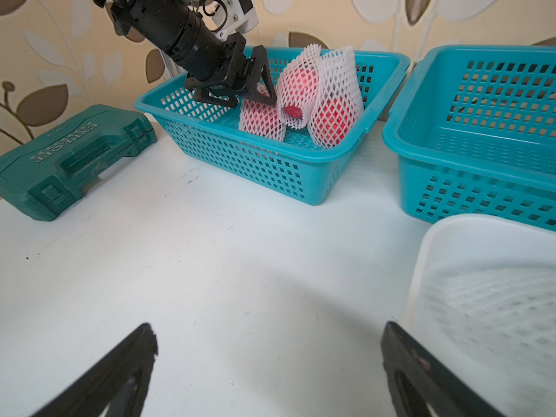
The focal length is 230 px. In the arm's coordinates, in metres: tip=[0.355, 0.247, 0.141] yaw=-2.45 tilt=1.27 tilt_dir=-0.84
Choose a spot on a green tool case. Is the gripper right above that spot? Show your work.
Green tool case: pixel (39, 177)
Going straight down, the gripper lands at: (288, 399)
Error right in the image: about -0.362 m
Error up in the image: about 0.252 m
Image right, in the arm's axes = (cos(yaw), sin(yaw)) = (cos(-2.45), sin(-2.45)) = (-0.770, -0.638)
Image up, in the arm's axes = (-sin(yaw), cos(yaw)) = (0.638, -0.770)
Move = error right * image right + error up * image up = -0.362 * (-0.770, -0.638) + 0.252 * (0.638, -0.770) = (0.440, 0.037) m
Target = tip + move = (0.355, 0.247) + (0.440, 0.037) = (0.795, 0.284) m
Distance to move = sqrt(0.440^2 + 0.037^2) = 0.442 m
Lined up (within 0.02 m)? 0.442 >= 0.02, so no
